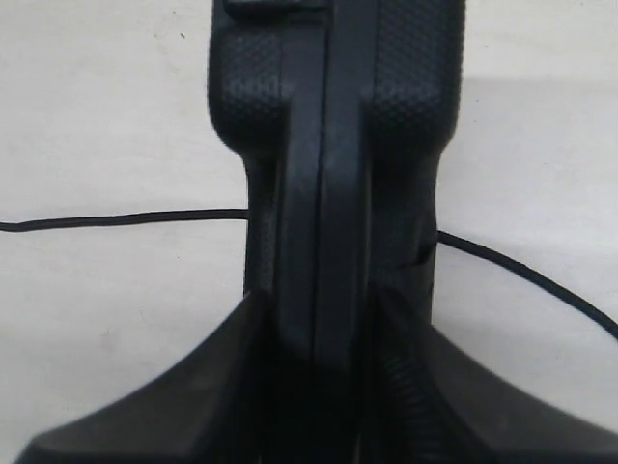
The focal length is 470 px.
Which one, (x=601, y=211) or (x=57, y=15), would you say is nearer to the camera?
(x=601, y=211)

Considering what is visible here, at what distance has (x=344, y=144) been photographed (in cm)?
10.5

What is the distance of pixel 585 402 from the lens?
0.27 metres

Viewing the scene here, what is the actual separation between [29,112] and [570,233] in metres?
0.40

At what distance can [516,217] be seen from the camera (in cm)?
28.5

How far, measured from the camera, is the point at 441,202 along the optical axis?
298 mm

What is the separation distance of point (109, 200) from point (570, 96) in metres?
0.32

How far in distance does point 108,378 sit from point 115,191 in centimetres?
13.7

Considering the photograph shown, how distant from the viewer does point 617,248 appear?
0.883ft

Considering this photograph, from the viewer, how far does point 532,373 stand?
0.28m

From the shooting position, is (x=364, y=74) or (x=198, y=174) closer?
(x=364, y=74)

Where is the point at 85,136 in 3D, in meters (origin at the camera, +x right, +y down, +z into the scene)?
(-0.173, -0.058, 0.372)

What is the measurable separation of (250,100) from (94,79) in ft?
1.03

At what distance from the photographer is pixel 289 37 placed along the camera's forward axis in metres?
0.11

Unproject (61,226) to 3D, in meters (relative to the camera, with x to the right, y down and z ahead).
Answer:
(-0.191, 0.012, 0.372)

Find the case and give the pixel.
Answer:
[333,145]

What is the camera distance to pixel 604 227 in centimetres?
27.2
